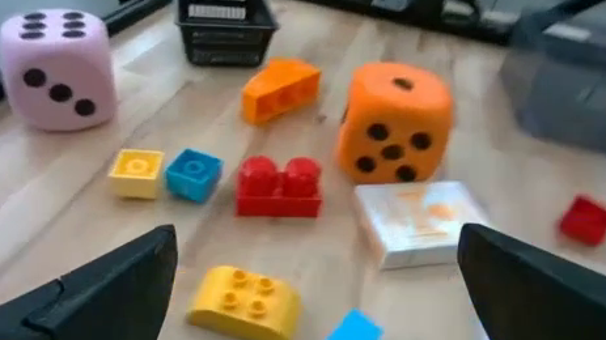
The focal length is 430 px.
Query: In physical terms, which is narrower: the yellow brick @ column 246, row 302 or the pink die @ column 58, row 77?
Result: The yellow brick
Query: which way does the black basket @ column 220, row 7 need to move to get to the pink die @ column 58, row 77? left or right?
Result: Left
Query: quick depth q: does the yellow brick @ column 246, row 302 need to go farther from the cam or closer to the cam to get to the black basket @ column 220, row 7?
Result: Farther
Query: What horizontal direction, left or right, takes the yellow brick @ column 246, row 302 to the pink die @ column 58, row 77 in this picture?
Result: Left
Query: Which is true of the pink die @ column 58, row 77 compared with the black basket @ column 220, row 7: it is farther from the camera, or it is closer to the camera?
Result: Closer
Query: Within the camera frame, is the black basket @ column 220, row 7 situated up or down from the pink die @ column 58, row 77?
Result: Up
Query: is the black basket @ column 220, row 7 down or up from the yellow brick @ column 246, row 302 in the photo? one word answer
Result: Up
